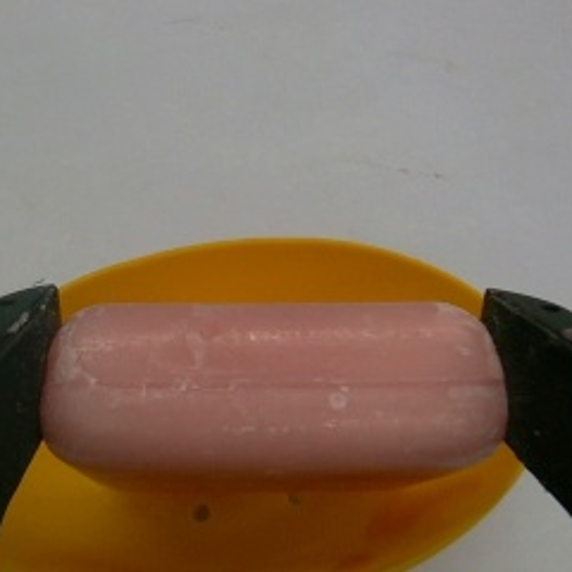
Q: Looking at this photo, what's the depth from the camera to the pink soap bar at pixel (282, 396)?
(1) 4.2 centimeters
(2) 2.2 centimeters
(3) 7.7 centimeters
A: 3
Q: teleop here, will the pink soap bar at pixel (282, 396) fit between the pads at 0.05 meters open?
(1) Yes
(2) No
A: 1
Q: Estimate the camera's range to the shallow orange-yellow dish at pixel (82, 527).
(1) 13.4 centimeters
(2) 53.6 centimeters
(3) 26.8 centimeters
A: 1
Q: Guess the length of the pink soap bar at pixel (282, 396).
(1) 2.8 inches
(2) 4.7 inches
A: 1
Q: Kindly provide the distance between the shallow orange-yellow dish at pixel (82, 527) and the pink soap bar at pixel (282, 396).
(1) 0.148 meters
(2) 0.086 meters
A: 2
